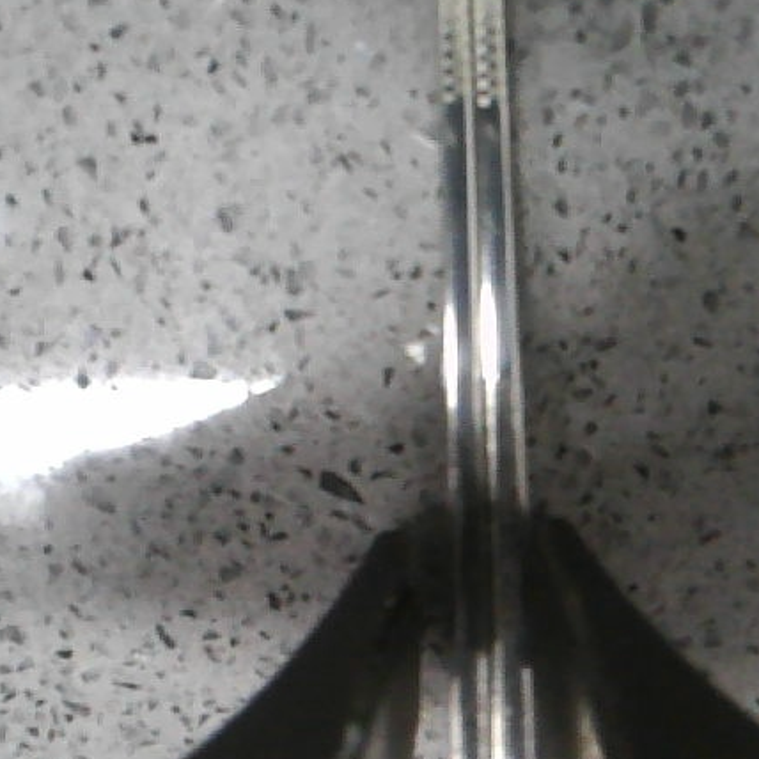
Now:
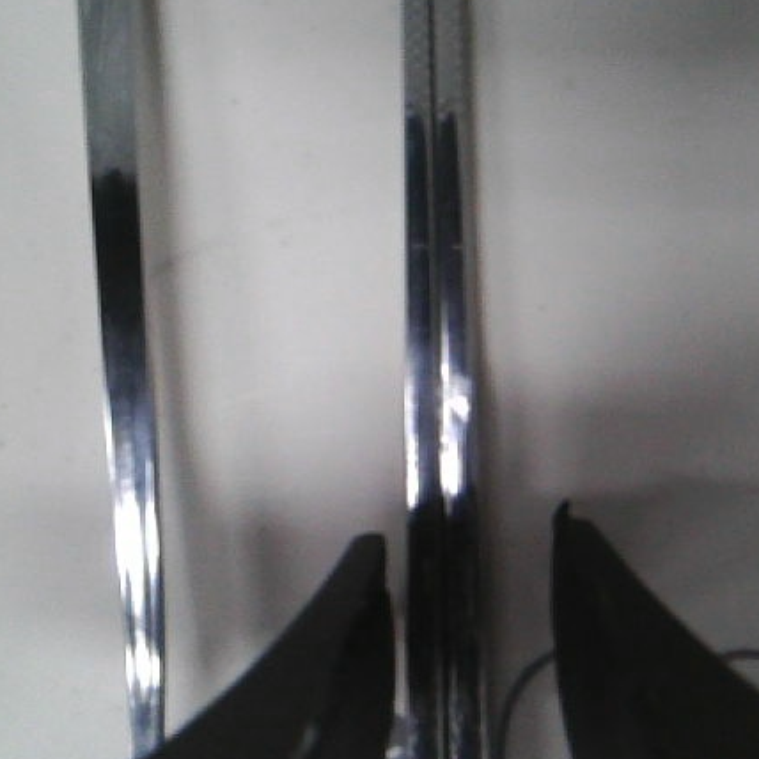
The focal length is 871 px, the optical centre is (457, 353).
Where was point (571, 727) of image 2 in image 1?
on the gripper
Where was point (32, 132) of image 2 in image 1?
out of view
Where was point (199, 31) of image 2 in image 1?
out of view
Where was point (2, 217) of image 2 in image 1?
out of view
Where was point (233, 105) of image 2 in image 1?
out of view
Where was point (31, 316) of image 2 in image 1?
out of view
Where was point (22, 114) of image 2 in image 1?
out of view
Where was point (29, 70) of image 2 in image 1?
out of view
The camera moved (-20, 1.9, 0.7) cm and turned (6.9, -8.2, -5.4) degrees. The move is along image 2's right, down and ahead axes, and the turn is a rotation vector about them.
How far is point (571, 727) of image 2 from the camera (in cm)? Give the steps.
Match in image 1: it moves with the camera, so can't triangulate
Depth by eye: about 10.3 cm
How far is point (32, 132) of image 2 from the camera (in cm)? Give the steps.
Match in image 1: out of view, so can't triangulate
Depth by eye: about 12.9 cm
